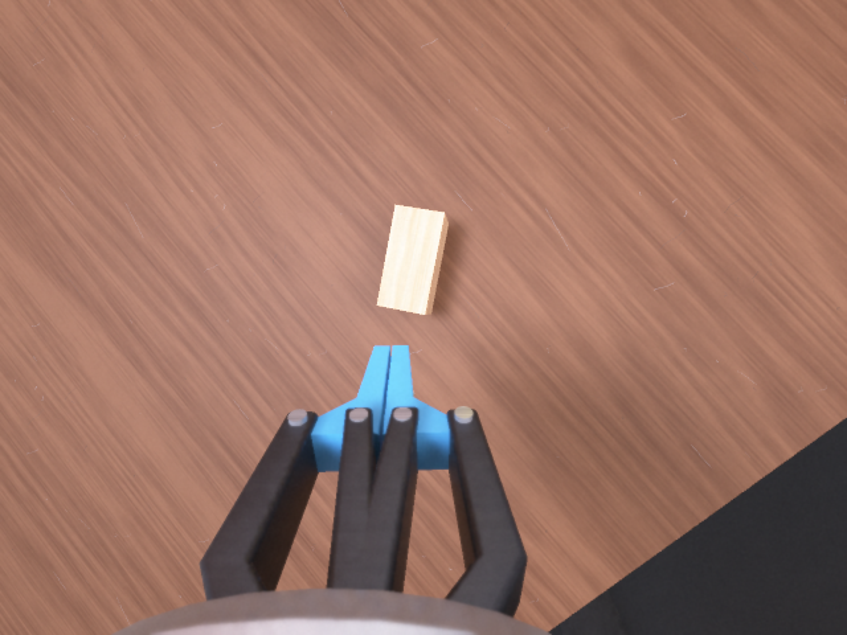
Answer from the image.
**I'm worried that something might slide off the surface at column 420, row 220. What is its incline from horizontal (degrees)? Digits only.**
0

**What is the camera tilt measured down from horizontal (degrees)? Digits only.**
81

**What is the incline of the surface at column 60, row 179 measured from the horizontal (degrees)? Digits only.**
0

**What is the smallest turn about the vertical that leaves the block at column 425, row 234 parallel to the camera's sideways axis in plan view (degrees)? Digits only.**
79

